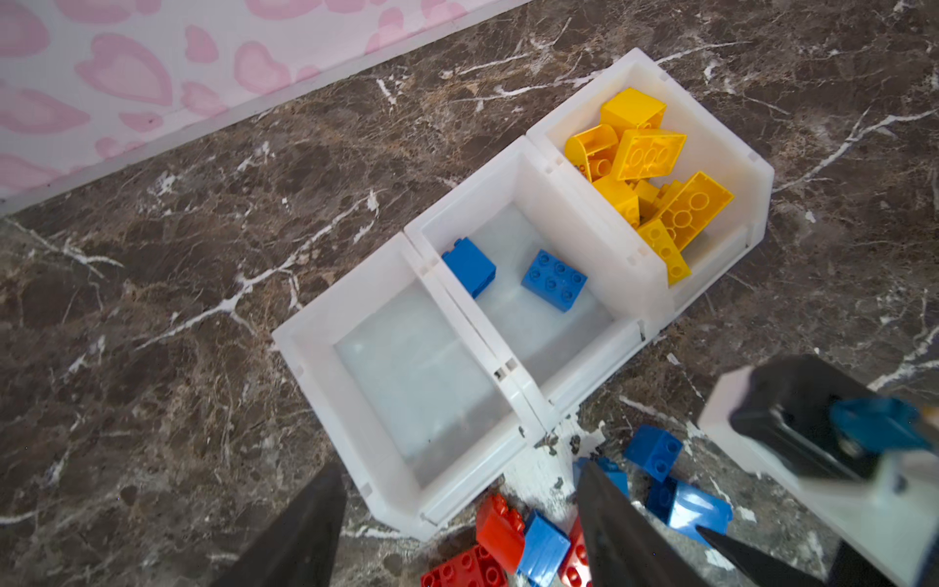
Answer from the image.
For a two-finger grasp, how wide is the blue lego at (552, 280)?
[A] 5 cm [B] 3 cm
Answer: [A]
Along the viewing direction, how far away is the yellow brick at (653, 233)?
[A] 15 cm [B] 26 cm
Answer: [B]
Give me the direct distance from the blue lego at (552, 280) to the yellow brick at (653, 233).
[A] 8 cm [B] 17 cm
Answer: [A]
